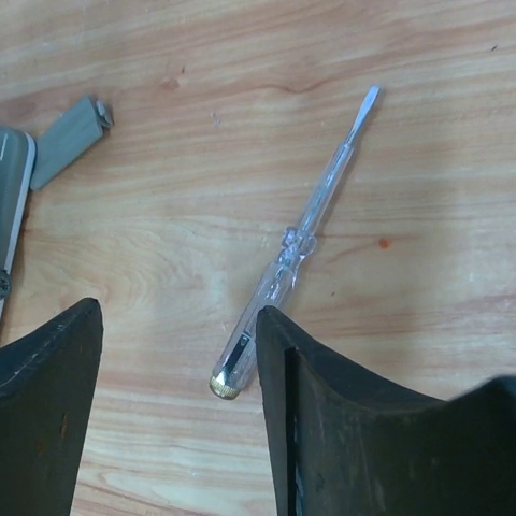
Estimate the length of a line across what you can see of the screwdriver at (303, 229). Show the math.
Physical size ≈ 13.7 cm
Endpoints: (219, 397), (376, 86)
Size in the image = √((376 − 219)² + (397 − 86)²) = 348 px
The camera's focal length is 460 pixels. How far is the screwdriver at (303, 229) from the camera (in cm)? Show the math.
Depth = focal length × physical size ÷ size in the image = 460 × 13.7 ÷ 348 = 18.1 cm
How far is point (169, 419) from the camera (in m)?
0.210
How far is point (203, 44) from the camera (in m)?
0.202
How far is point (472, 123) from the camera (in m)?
0.158
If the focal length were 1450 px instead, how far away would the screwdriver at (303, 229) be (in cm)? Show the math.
Depth = focal length × physical size ÷ size in the image = 1450 × 13.7 ÷ 348 = 57.1 cm
